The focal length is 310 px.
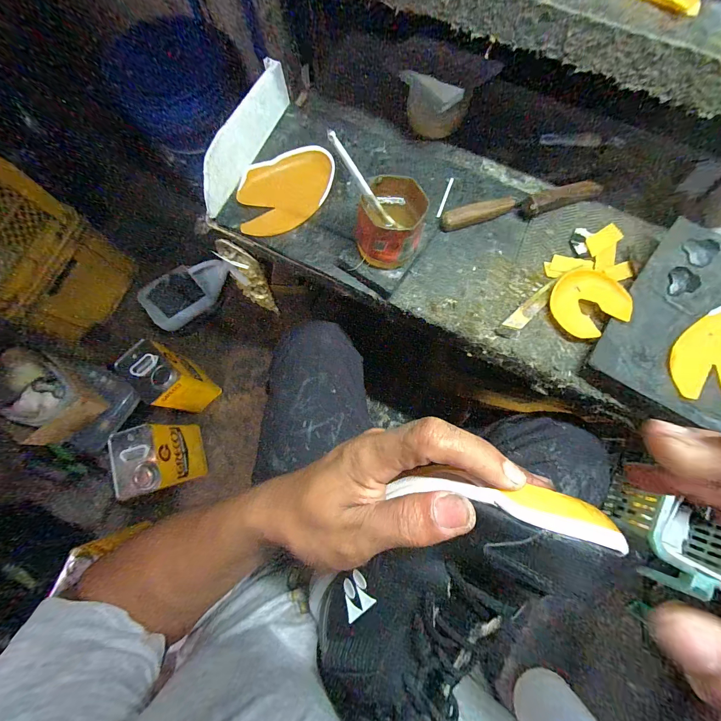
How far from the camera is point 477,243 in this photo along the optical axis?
0.443 meters

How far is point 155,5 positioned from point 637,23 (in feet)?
1.613

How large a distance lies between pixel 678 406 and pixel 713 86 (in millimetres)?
307

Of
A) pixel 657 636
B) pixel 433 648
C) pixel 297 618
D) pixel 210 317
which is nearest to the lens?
pixel 657 636

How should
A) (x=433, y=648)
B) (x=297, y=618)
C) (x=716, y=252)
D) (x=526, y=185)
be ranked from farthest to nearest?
1. (x=526, y=185)
2. (x=716, y=252)
3. (x=297, y=618)
4. (x=433, y=648)

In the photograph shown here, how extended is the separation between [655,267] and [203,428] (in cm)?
113.1

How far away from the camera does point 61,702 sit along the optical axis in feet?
0.584

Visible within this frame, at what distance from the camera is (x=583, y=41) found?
0.952 feet

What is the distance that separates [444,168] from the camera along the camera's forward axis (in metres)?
0.466

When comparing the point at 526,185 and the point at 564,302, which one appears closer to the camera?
the point at 564,302

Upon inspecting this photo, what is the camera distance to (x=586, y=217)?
0.434m

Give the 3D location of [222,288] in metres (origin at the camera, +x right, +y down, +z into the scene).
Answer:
(-0.446, -0.231, 0.993)

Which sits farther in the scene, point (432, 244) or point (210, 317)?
point (210, 317)

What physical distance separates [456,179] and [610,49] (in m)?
0.197

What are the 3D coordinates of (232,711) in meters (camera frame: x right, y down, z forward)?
(-0.076, 0.209, 0.183)

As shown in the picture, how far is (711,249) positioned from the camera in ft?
1.232

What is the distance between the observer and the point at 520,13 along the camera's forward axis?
295 millimetres

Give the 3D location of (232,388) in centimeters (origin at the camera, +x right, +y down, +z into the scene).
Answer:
(-43.4, 9.4, 104.7)

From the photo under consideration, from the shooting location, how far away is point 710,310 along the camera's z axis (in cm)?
36.7

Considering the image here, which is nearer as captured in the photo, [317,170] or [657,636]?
[657,636]

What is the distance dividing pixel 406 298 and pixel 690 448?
0.340 meters

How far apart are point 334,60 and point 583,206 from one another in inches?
16.71

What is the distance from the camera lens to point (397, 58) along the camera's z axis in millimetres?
440
